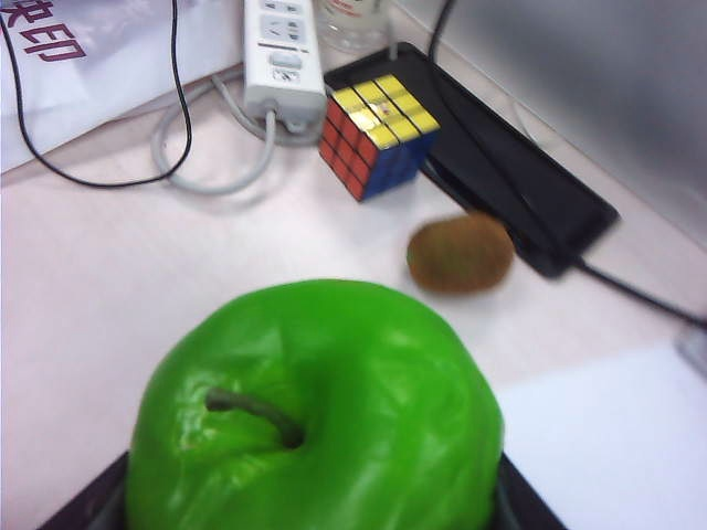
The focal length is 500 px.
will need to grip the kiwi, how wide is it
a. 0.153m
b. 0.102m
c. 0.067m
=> c
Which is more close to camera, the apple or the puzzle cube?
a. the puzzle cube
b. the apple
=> b
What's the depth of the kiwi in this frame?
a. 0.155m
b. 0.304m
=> b
